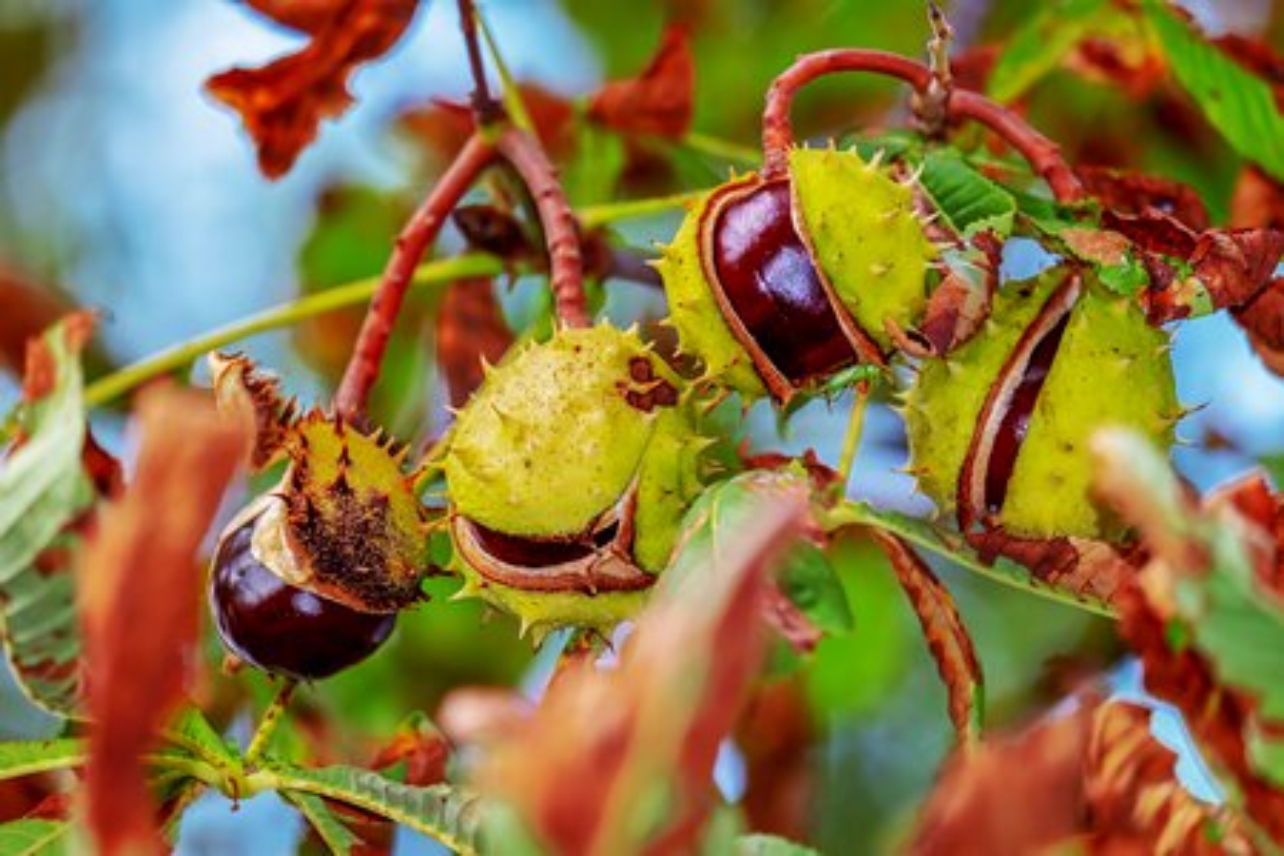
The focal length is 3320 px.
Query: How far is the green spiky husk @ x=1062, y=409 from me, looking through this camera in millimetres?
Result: 571 mm
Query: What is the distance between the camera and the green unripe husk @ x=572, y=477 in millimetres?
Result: 567 mm
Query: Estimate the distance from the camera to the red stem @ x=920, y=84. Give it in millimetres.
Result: 633 mm
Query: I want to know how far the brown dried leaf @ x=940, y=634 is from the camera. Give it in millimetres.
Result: 581 mm
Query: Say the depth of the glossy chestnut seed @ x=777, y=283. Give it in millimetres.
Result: 573 mm
